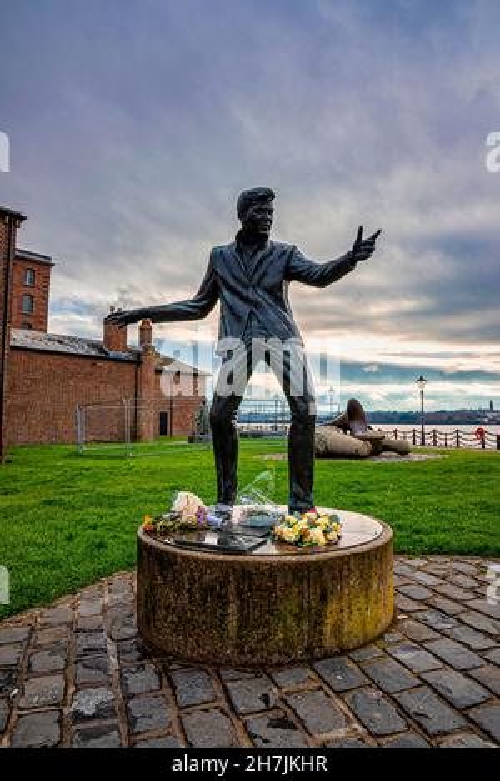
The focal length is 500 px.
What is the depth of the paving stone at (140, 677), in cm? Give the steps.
Endpoints: (121, 679), (159, 679)
Physical size: about 21.1 cm
Apparent size = 159 - 121 = 38 px
Distance from the camera = focal length * physical size / apparent size = 500 * 21.1 / 38 = 277.6 cm
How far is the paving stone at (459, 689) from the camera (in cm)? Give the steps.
Endpoints: (422, 675), (489, 697)
Physical size: about 37.0 cm
Apparent size = sqrt((489 - 422)^2 + (697 - 675)^2) = 71 px
Distance from the camera = focal length * physical size / apparent size = 500 * 37.0 / 71 = 260.6 cm
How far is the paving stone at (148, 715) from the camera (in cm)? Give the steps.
Endpoints: (128, 715), (170, 715)
Physical size: about 20.3 cm
Apparent size = 170 - 128 = 42 px
Distance from the camera = focal length * physical size / apparent size = 500 * 20.3 / 42 = 241.7 cm
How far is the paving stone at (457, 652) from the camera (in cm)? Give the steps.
Endpoints: (432, 641), (476, 667)
Physical size: about 31.2 cm
Apparent size = sqrt((476 - 432)^2 + (667 - 641)^2) = 51 px
Distance from the camera = focal length * physical size / apparent size = 500 * 31.2 / 51 = 305.9 cm
